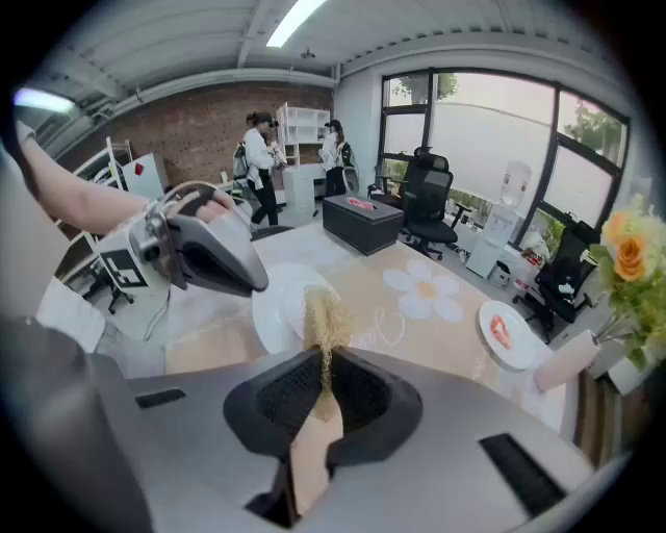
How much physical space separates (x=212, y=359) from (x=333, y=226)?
416 millimetres

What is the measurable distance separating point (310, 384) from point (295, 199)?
299.7 cm

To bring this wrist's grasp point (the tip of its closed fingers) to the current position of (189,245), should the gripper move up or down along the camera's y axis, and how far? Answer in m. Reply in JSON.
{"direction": "up", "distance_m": 0.076}

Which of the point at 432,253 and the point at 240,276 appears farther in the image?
the point at 432,253

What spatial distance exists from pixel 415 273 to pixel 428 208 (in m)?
1.619

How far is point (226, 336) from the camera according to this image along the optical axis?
21.7cm

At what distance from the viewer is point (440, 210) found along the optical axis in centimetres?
147.0

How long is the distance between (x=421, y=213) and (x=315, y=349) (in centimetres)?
188.2

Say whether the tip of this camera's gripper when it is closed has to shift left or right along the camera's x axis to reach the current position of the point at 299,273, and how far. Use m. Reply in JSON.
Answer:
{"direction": "left", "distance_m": 0.031}

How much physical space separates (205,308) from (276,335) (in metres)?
0.224

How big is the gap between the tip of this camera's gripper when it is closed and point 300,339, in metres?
0.045

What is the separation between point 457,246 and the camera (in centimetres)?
173.3

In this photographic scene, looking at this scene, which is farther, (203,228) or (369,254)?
(369,254)

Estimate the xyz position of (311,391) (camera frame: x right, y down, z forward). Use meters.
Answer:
(-0.011, 0.077, 0.084)

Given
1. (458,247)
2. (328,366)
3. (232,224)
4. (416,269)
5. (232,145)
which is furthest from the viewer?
(232,145)

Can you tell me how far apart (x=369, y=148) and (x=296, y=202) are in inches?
66.24

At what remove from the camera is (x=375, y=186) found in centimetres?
267.0

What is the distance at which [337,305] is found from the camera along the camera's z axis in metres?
0.112

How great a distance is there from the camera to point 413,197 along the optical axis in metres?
1.221

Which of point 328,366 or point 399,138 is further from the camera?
point 399,138

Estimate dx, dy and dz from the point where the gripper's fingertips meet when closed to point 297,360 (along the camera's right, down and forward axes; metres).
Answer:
(-0.011, 0.000, -0.023)

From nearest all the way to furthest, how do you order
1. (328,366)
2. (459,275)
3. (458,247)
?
(328,366)
(459,275)
(458,247)

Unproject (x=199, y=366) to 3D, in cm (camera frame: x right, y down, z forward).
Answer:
(-19.4, 14.5, 17.3)

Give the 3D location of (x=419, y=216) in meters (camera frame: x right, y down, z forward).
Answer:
(0.999, -0.592, 1.533)

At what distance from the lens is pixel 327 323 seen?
0.346 feet

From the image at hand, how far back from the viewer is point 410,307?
0.258 meters

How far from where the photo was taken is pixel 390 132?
2139 mm
